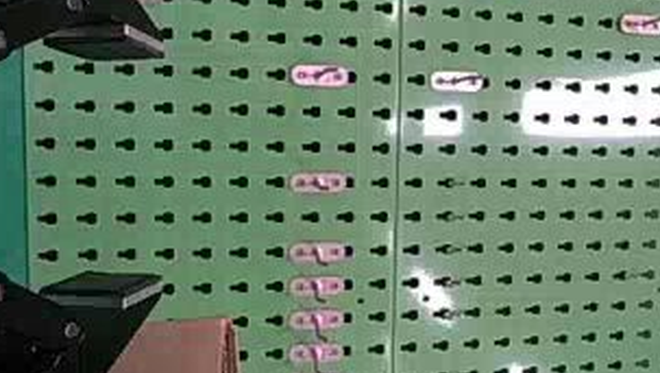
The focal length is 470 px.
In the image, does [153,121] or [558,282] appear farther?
[558,282]

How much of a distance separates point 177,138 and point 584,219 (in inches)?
25.40

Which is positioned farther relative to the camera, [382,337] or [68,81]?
[382,337]

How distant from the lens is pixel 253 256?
2.315 ft

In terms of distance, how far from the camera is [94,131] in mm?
668

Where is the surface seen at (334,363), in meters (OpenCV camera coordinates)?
(0.008, 0.270, 0.735)

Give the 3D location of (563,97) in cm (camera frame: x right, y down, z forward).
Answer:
(37.1, -14.2, 71.5)

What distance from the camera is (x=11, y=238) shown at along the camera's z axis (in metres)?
0.68

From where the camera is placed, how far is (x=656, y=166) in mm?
740

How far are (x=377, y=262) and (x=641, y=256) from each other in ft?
1.48

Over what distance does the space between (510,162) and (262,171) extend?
38.3cm

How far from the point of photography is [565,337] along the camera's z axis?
76.6 cm

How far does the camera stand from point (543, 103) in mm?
714

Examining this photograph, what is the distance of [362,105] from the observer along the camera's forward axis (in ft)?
2.27

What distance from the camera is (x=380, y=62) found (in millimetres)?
686

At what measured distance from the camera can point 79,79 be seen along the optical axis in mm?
659

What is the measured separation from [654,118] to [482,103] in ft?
0.99

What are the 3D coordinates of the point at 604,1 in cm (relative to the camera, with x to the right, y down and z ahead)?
(43.7, -29.4, 70.2)

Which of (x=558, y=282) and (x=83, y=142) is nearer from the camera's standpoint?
(x=83, y=142)

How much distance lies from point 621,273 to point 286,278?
0.56 meters

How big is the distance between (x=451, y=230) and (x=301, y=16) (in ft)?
1.29
